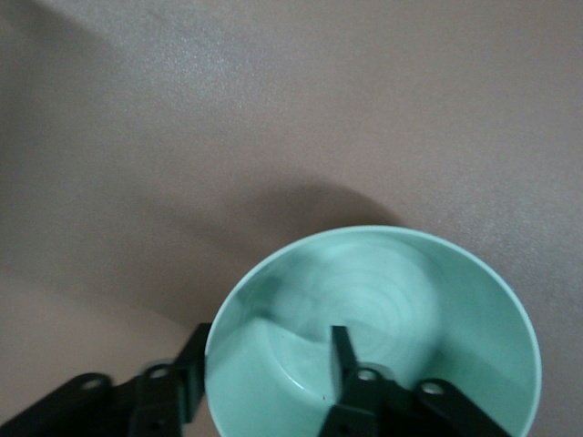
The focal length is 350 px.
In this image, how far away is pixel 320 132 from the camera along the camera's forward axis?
6.12 inches

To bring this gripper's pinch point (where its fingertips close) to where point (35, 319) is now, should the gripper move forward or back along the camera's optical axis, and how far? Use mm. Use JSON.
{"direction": "forward", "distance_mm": 20}

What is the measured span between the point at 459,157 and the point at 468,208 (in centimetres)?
2.3

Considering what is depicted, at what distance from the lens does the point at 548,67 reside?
14.4cm

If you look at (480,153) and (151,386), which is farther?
(480,153)

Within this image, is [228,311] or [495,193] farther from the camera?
[495,193]

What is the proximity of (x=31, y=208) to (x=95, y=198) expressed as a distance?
0.111 ft

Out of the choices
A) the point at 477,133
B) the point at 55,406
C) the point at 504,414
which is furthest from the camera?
the point at 477,133

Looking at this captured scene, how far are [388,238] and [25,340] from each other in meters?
0.197

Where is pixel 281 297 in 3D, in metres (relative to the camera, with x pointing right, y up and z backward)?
(-0.006, -0.035, -0.168)

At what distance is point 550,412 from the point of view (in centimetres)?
17.6

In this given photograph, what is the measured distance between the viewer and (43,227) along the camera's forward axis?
173mm

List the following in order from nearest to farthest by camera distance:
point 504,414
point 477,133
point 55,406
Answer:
point 55,406
point 504,414
point 477,133

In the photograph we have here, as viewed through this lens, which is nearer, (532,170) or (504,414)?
(504,414)

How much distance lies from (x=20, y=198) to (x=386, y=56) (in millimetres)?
184

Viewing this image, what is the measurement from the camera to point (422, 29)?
144mm

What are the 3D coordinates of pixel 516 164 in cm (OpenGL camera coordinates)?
(9.7, 2.5, -15.3)

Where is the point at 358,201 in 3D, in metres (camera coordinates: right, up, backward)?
(0.029, 0.009, -0.161)

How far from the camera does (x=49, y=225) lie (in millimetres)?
173

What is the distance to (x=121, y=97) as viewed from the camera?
0.158 metres

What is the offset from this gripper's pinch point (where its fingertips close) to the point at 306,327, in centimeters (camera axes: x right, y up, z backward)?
(1.6, 1.2, -0.5)

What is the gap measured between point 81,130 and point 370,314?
159mm

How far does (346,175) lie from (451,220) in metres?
0.052

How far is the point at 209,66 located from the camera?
0.501ft

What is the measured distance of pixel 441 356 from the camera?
0.161m

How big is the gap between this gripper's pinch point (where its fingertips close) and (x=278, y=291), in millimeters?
30

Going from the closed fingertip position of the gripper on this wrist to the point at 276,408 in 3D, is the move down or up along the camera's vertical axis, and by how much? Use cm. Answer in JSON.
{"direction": "down", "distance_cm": 2.3}
